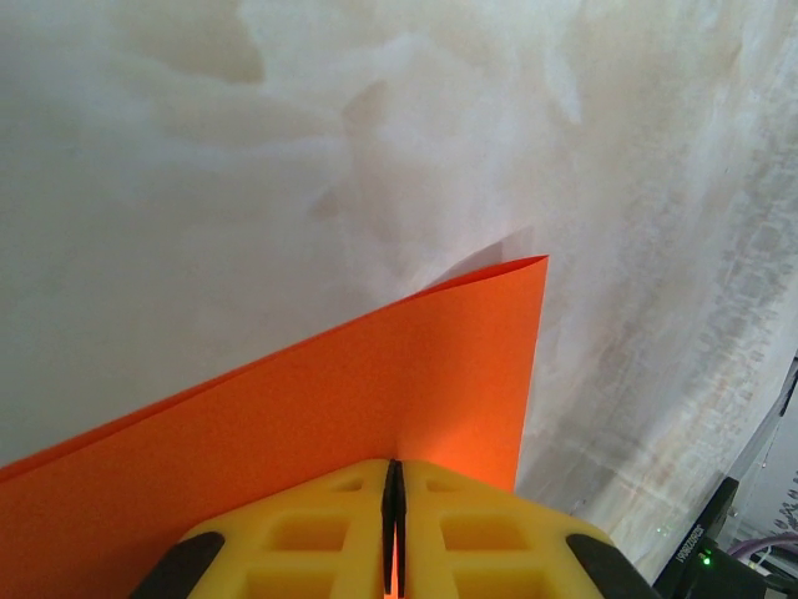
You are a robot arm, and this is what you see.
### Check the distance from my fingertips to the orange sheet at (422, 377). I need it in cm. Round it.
Close to 2cm.

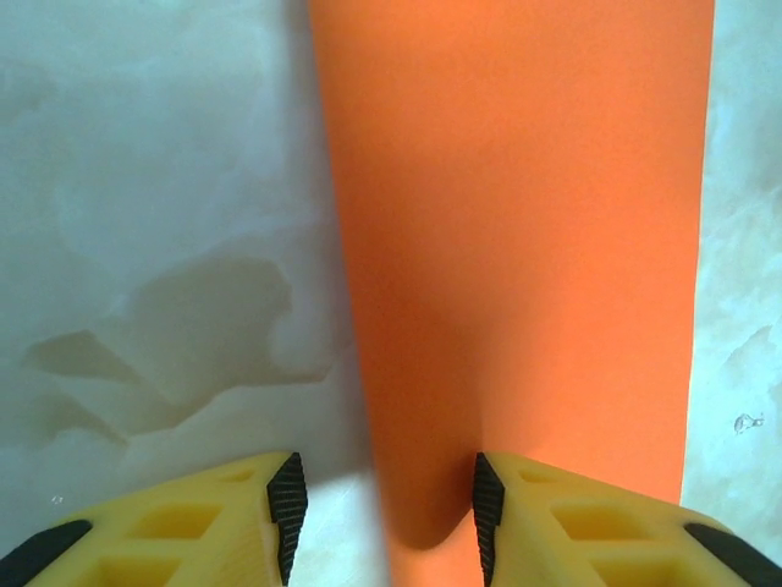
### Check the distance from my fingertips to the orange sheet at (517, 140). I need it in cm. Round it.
Close to 7cm.

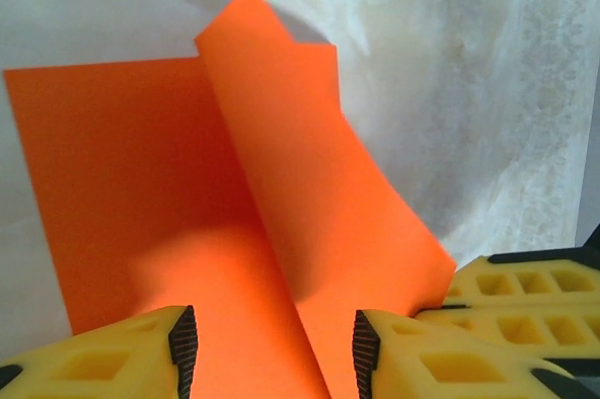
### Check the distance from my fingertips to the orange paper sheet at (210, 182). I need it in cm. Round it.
Close to 4cm.

